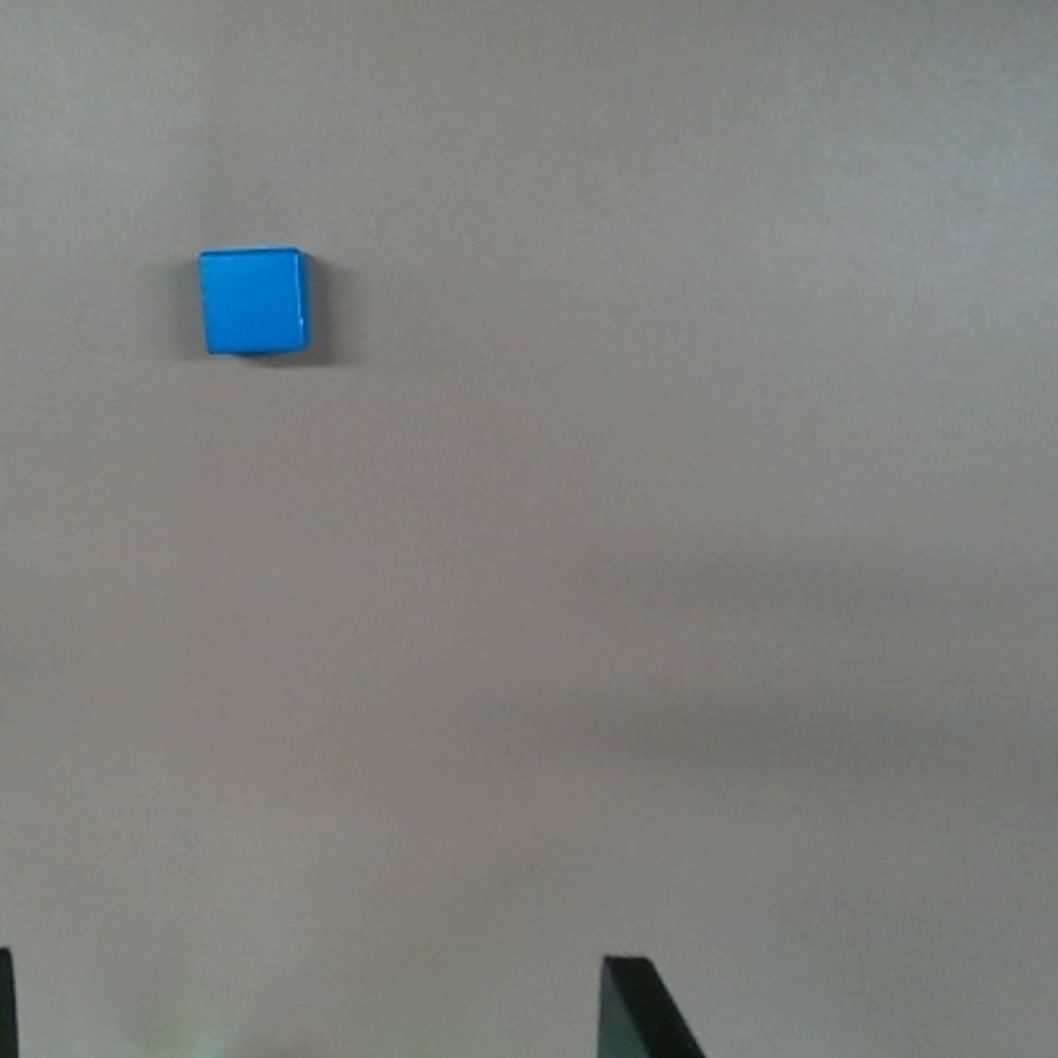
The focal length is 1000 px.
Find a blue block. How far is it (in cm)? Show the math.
Location: (255, 291)
Edges: (205, 303), (310, 299)
Span in pixels = √((310 − 205)² + (303 − 299)²) = 105 px
Real span ≈ 5.3 cm
Depth = focal length × real span / span in pixels = 1000 × 5.3 / 105 = 50.5 cm
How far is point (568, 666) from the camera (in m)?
0.610
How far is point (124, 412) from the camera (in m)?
0.563
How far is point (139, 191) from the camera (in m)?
0.527
